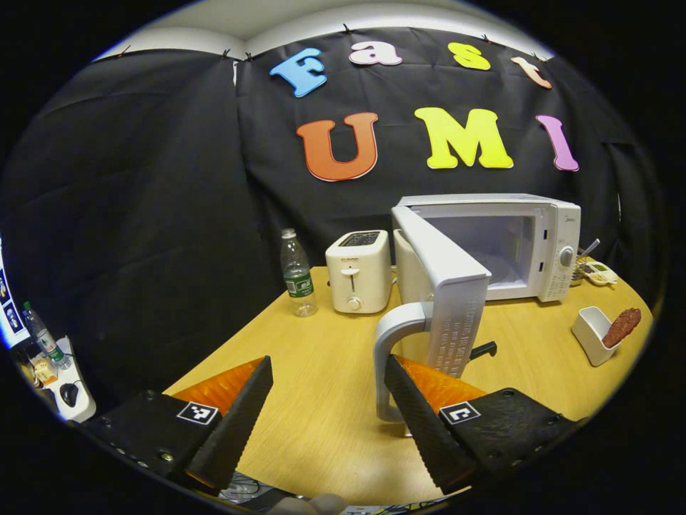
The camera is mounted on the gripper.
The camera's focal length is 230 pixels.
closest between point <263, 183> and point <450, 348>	Point <450, 348>
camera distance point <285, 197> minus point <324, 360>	18 in
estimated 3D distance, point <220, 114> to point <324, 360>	39 in
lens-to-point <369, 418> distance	9 in
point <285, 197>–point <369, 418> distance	32 in
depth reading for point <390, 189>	29 in
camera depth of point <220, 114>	25 in
